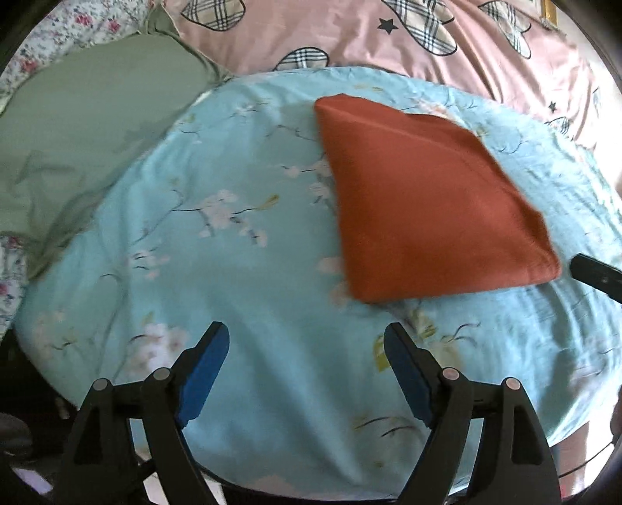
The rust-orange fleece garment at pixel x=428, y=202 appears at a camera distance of 17 centimetres.
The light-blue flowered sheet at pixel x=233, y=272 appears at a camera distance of 18 centimetres.
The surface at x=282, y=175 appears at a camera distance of 26 centimetres.
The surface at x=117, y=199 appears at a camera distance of 25 centimetres.
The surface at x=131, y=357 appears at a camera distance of 14 centimetres.
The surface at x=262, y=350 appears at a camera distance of 15 centimetres.
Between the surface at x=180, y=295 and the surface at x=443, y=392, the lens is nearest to the surface at x=443, y=392.
